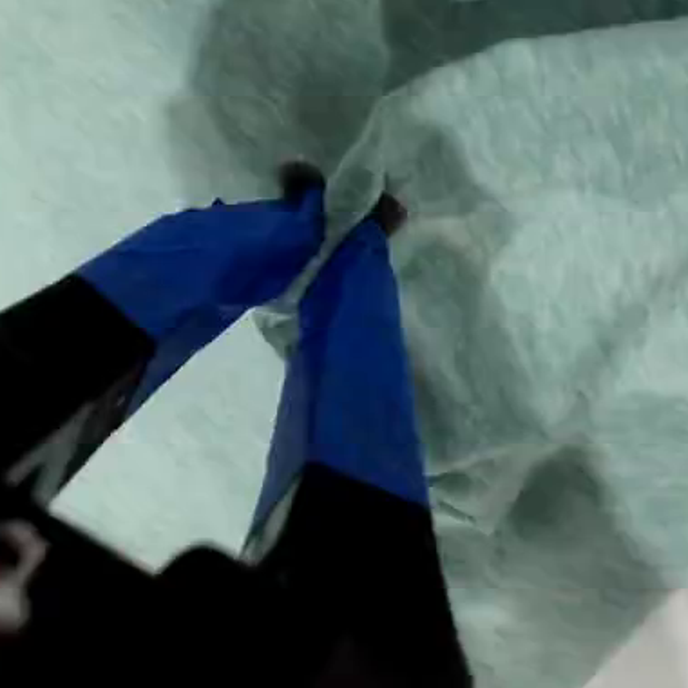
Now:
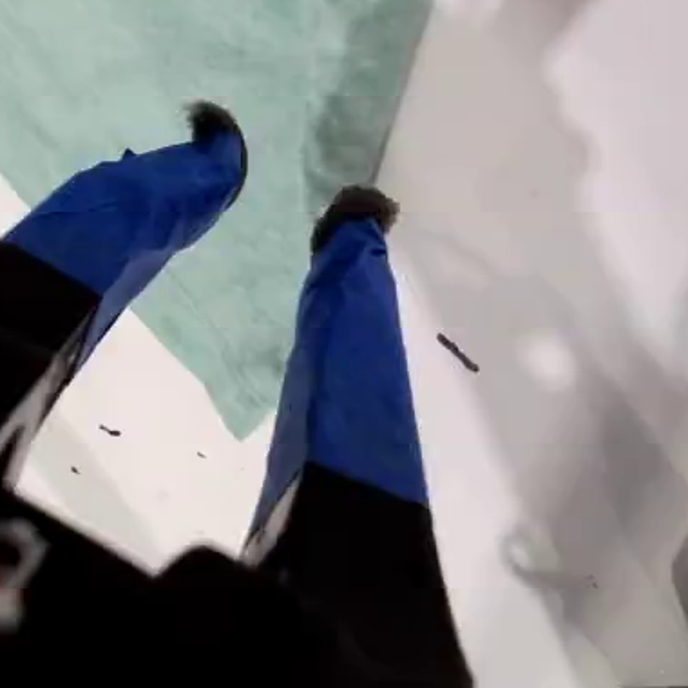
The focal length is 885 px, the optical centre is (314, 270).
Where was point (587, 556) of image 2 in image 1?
out of view
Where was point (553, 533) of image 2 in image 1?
out of view
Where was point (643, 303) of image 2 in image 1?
out of view
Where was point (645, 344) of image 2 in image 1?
out of view
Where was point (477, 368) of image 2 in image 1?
out of view
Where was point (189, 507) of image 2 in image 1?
out of view
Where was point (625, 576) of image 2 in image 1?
out of view
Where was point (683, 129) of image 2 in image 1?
out of view
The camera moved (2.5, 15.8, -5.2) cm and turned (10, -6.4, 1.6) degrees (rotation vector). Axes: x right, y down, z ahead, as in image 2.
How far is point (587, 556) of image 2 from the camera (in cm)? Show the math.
Match in image 1: out of view, so can't triangulate
Depth ≈ 26.4 cm
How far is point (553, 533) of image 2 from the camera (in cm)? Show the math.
Match in image 1: out of view, so can't triangulate
Depth ≈ 26.9 cm
